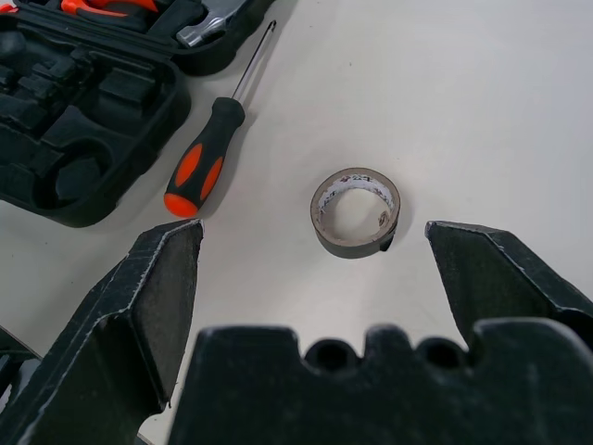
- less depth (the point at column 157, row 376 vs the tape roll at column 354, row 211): The point at column 157, row 376.
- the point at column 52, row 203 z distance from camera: 24.4 centimeters.
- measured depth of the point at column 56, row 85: 28.7 centimeters.
